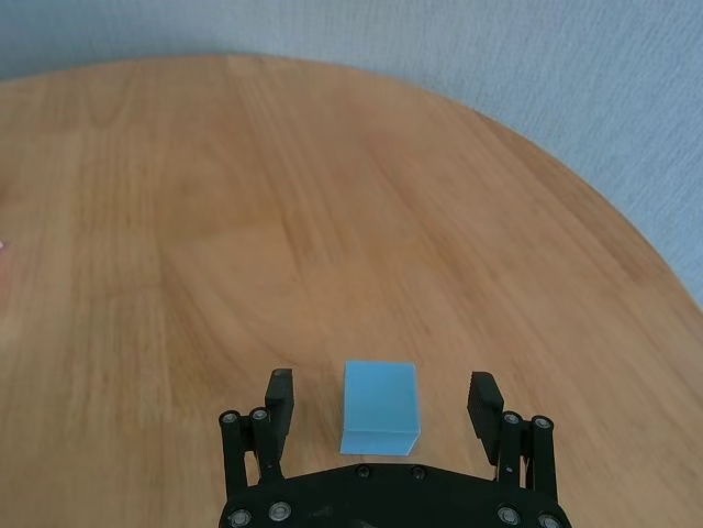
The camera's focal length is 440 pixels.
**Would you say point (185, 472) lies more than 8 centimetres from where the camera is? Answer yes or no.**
Yes

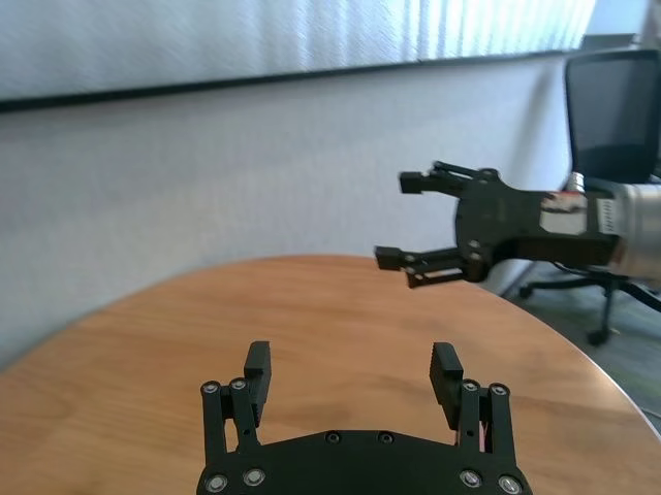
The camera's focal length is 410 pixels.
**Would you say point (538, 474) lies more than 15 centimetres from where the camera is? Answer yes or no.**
Yes

